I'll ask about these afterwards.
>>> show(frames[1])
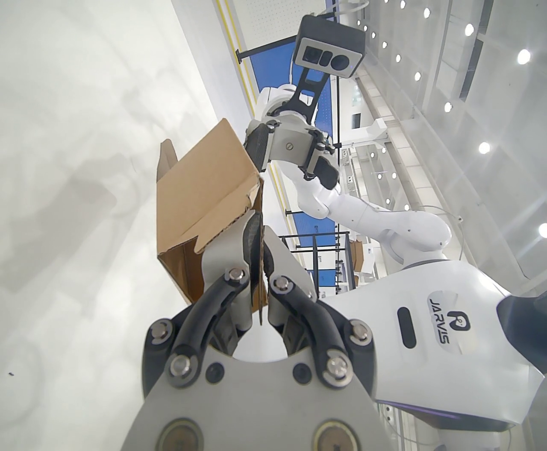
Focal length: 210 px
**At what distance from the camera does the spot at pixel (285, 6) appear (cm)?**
Roughly 202.5 cm.

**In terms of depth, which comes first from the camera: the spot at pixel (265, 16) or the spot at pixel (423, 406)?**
The spot at pixel (423, 406), I think.

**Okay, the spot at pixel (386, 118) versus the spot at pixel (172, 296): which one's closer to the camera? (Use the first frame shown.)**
Should be the spot at pixel (172, 296).

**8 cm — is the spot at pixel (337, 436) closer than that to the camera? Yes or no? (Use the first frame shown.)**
yes

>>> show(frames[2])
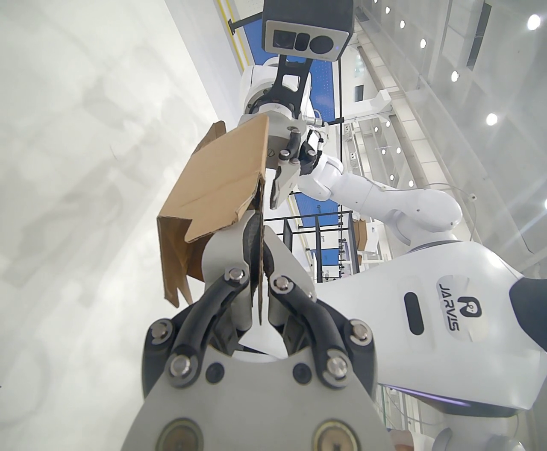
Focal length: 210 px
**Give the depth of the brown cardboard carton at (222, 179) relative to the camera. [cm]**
It's 12.2 cm away.

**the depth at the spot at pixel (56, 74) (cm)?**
The spot at pixel (56, 74) sits about 19.7 cm away.

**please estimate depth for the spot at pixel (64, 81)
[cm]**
Somewhere near 20.4 cm.

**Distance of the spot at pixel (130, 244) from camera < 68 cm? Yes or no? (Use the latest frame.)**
yes

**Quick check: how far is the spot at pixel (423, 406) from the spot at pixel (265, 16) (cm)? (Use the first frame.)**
The distance is about 321.9 cm.

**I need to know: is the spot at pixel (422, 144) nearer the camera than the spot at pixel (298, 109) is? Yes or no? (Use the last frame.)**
no

